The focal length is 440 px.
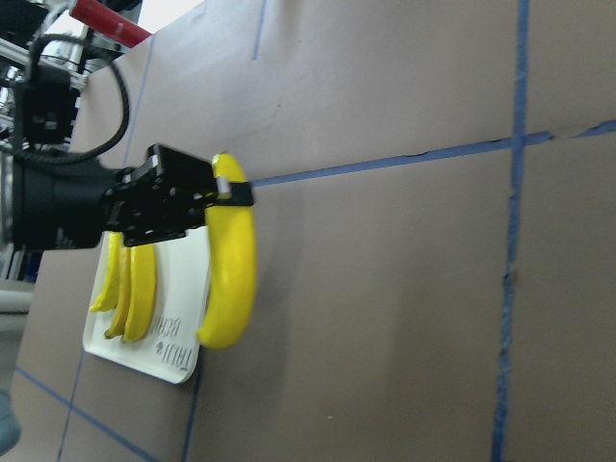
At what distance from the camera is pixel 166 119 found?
0.853 metres

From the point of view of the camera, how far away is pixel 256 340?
541 mm

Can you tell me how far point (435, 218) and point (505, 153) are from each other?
0.082 m

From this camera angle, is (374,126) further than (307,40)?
No

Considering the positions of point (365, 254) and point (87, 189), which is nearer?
point (87, 189)

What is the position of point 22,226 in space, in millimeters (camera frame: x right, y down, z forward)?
(-218, -2, 338)

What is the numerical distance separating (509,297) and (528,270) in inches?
1.02

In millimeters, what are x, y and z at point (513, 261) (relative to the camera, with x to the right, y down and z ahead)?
(164, 26, 357)

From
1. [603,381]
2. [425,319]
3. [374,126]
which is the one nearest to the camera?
[603,381]

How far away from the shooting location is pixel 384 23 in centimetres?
51.4

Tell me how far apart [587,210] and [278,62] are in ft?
1.512

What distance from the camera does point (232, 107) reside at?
27.58 inches

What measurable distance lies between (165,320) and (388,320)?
0.406 meters

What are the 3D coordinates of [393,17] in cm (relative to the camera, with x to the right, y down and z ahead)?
(9.6, -24.1, 50.7)

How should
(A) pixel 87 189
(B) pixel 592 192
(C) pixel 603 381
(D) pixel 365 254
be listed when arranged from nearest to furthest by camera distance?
(C) pixel 603 381 → (B) pixel 592 192 → (A) pixel 87 189 → (D) pixel 365 254

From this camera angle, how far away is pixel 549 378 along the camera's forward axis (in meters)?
0.321

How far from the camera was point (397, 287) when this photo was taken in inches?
16.70

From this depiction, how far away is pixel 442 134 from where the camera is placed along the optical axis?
42.8cm

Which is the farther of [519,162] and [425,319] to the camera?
[425,319]

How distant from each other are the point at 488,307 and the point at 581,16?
0.250 meters

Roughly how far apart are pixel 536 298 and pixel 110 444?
693 mm

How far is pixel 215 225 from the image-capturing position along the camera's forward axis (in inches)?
17.22

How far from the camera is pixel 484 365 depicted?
0.354 m
